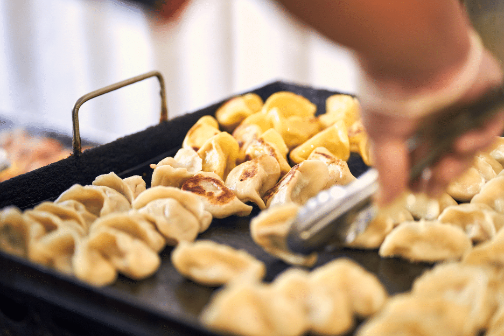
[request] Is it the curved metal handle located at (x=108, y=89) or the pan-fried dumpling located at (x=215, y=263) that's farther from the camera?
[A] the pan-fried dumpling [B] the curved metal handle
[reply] B
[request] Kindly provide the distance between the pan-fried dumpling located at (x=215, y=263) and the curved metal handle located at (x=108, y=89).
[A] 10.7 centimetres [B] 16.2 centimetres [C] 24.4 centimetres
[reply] C
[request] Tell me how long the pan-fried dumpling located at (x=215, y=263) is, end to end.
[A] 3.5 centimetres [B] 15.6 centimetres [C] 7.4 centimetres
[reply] C
